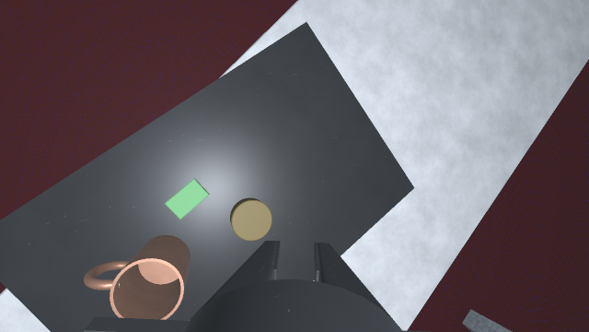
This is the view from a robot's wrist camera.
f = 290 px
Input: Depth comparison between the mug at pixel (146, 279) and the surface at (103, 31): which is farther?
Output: I think the surface at (103, 31).
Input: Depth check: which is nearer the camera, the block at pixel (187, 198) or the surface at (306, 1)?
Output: the block at pixel (187, 198)
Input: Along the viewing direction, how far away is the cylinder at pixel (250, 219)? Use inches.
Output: It's 15.6in away.
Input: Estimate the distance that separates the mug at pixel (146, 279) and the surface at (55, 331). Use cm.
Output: Looks like 11.7cm.
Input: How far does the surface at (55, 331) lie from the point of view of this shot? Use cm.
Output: Roughly 36.1cm from the viewpoint.
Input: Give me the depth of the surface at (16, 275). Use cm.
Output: The camera is 35.0cm from the surface at (16, 275).
